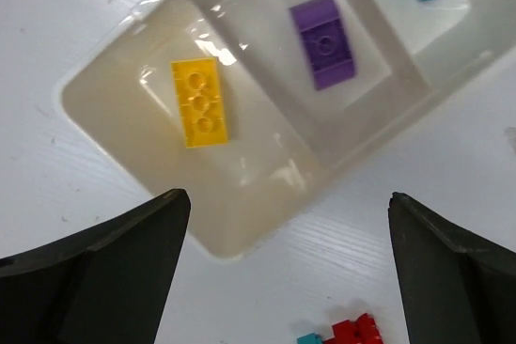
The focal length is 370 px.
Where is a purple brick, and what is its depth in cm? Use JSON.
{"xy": [316, 18], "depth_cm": 25.1}
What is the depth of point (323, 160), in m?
0.255
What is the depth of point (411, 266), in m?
0.117
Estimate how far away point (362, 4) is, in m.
0.266
